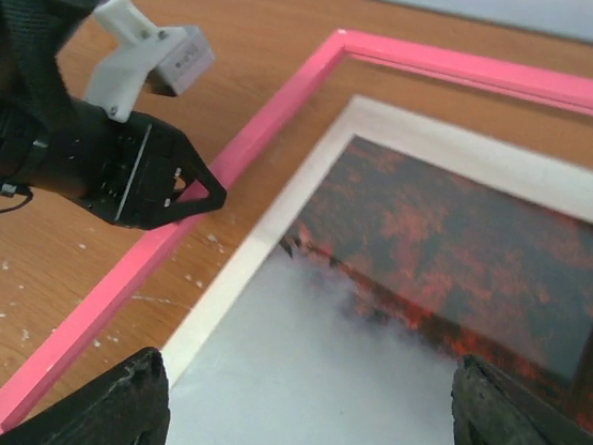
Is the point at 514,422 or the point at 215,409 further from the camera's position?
the point at 215,409

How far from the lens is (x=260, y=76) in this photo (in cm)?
48.3

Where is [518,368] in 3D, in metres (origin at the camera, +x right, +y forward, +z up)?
(0.150, 0.275, -0.098)

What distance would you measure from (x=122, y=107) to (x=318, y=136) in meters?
0.213

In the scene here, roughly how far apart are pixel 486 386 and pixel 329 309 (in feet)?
0.808

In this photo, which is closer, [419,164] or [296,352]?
[296,352]

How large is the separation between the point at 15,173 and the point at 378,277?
0.245 meters

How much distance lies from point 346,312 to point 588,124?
292 mm

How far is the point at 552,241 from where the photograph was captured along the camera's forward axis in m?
0.321

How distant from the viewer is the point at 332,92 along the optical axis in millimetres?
451

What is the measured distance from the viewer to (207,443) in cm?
27.9

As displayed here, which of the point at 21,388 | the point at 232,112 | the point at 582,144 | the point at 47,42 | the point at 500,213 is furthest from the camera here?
the point at 232,112

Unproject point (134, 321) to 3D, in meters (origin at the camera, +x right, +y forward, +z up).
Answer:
(-0.130, 0.337, -0.080)

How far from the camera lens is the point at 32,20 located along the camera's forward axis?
0.507 feet

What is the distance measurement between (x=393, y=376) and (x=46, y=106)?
0.847 feet

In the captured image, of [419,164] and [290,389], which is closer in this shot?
[290,389]

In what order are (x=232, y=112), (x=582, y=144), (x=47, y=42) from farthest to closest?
(x=232, y=112)
(x=582, y=144)
(x=47, y=42)

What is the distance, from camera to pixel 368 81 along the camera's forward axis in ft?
1.486

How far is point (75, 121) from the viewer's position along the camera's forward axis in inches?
8.40

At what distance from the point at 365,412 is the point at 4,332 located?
0.983 ft

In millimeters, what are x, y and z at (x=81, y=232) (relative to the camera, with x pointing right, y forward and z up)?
(-201, 394, -10)

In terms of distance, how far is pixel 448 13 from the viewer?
53.6 centimetres

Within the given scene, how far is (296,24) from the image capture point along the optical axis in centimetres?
53.3
